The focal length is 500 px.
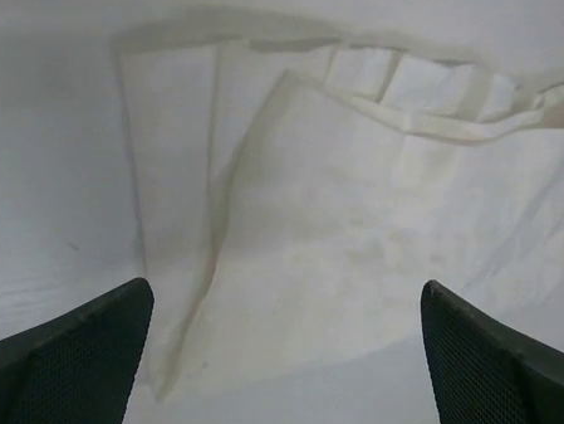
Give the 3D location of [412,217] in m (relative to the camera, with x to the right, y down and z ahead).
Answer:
(0.088, 0.004, 0.327)

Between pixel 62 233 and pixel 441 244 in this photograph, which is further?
pixel 441 244

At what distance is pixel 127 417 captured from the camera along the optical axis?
0.263 m

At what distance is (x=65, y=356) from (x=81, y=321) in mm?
11

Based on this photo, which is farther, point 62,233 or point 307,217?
point 307,217

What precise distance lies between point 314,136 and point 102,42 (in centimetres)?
11.5

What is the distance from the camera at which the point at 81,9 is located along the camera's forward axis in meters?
0.190

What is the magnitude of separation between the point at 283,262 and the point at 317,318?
0.181 feet

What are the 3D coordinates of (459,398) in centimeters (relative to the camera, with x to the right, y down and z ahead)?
(4.0, 4.2, 10.8)

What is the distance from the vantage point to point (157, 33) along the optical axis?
20.8 centimetres

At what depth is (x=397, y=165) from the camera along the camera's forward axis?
0.305 m

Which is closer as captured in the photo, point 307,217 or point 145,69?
point 145,69

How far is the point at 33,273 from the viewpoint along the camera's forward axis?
0.697ft

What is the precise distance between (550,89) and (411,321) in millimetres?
207

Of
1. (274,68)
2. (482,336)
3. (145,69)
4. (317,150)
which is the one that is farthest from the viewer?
(317,150)

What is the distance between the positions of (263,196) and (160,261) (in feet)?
0.203

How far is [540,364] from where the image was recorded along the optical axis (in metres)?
0.082

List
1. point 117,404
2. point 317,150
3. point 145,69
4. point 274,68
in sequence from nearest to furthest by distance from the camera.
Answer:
point 117,404 → point 145,69 → point 274,68 → point 317,150

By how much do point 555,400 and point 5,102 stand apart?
0.647 ft

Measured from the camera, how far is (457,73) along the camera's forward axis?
0.308 meters

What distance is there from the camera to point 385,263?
33.0cm

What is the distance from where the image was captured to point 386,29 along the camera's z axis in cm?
26.9

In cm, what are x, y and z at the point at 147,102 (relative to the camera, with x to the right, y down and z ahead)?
(-5.7, -4.6, 21.5)
